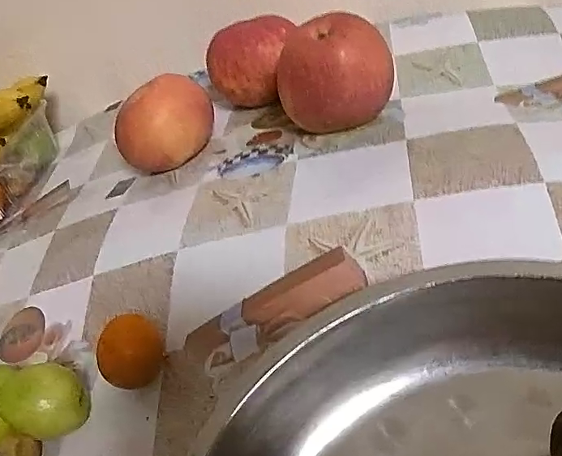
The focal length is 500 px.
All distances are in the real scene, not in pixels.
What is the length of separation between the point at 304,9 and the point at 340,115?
181 millimetres

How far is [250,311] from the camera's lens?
23.8cm

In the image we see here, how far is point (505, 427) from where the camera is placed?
0.523 feet

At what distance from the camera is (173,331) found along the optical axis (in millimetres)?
251

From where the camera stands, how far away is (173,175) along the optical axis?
35.8 centimetres

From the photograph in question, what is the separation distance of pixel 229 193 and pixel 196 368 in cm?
11.6

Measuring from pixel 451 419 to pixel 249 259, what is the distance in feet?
0.432

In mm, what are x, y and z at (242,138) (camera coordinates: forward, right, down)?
(362, -30, -66)

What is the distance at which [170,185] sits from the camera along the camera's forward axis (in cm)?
34.7

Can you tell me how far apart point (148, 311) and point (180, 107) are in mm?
145

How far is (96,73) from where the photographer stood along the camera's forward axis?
486 millimetres

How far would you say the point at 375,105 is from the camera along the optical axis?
305mm

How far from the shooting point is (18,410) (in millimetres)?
216

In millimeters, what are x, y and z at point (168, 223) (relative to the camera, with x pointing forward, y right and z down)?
(307, -71, -5)

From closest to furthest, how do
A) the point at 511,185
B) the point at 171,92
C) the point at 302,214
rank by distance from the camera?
the point at 511,185, the point at 302,214, the point at 171,92

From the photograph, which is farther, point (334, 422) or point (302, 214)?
point (302, 214)

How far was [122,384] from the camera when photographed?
22.4 centimetres

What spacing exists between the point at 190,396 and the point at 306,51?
0.207 meters

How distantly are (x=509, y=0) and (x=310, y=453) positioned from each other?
0.411 metres

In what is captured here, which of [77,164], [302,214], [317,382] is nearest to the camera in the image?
[317,382]

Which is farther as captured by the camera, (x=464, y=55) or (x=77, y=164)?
(x=77, y=164)

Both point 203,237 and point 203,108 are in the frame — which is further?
point 203,108

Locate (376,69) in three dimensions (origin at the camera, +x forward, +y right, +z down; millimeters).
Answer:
(291, 53, -98)
